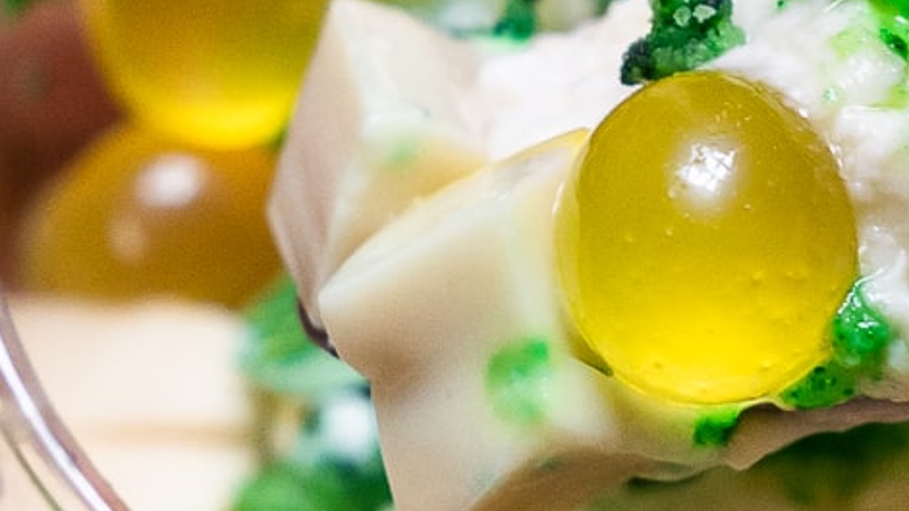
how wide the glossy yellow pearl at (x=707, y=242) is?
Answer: 1.1 centimetres
